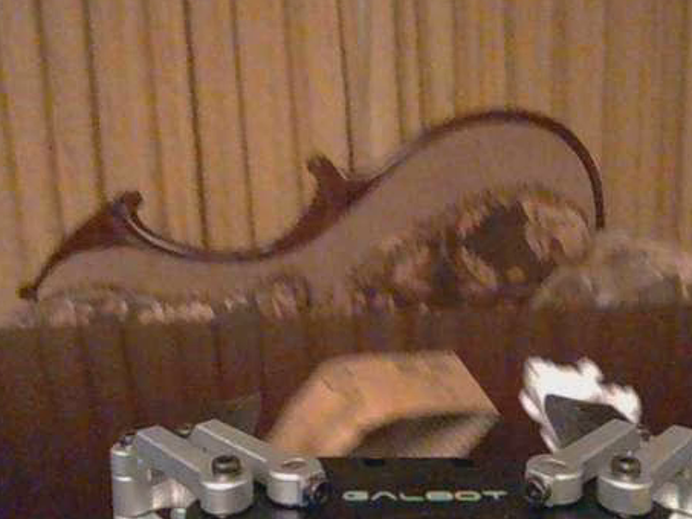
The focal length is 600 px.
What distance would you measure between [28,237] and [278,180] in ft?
3.222

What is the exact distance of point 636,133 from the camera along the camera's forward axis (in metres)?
2.168

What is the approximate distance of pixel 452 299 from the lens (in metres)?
1.419

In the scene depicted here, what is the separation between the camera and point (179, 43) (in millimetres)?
2168

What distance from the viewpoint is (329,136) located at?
2.181 meters

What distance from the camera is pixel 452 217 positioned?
1454 mm

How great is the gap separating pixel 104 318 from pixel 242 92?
3.475 feet

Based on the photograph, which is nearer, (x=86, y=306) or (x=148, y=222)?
(x=86, y=306)

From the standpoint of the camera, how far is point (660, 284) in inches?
34.92

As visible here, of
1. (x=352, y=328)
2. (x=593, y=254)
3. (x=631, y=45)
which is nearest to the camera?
(x=352, y=328)

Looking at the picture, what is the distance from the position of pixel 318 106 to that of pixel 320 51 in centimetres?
19.1

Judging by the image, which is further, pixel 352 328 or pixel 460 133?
pixel 460 133

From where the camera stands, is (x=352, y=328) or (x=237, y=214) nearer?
(x=352, y=328)

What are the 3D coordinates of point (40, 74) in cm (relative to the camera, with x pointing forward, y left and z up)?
(220.6, 109.9, 67.0)

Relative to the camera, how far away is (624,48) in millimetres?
2119

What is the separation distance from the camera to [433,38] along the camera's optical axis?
213.0 centimetres

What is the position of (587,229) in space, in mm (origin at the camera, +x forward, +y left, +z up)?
(1442, -594, 73)

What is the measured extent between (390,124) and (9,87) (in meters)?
1.384

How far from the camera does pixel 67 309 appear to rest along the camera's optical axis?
1503 mm

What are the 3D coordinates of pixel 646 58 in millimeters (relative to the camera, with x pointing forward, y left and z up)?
(2121, -1095, 732)

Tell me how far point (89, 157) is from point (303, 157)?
0.792 m

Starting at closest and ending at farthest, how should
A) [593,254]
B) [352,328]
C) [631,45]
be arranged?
1. [352,328]
2. [593,254]
3. [631,45]

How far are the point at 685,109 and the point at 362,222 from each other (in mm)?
1356
